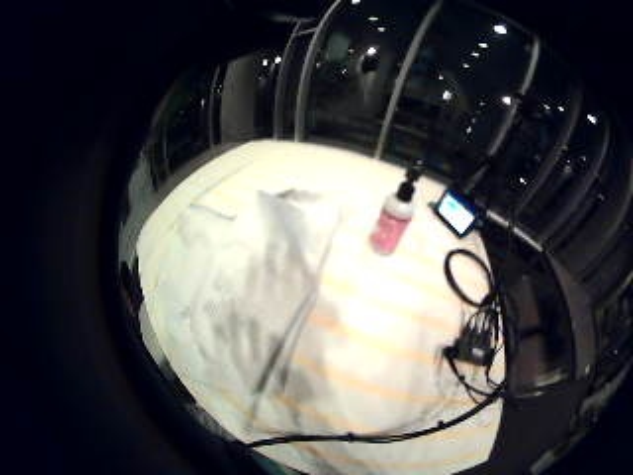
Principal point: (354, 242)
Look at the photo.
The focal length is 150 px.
Distance, the spot at pixel (420, 216) to the spot at pixel (343, 361) in centimeters? Roughly is fine. Answer in JSON. Answer: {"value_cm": 39}
Distance, the spot at pixel (440, 363) to the spot at pixel (333, 353) in centimeters? Roughly is fine. Answer in JSON. Answer: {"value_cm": 17}
Distance, the spot at pixel (341, 250) to the spot at pixel (432, 228) in centimeters? Roughly is fine. Answer in JSON. Answer: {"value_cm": 25}
please estimate depth for the spot at pixel (420, 216)
Measure in centimeters. Roughly is fine. Answer in JSON. Answer: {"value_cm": 40}
How far does the camera sit from the spot at pixel (341, 250) in centimeters? Roughly is fine. Answer in JSON. Answer: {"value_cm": 29}
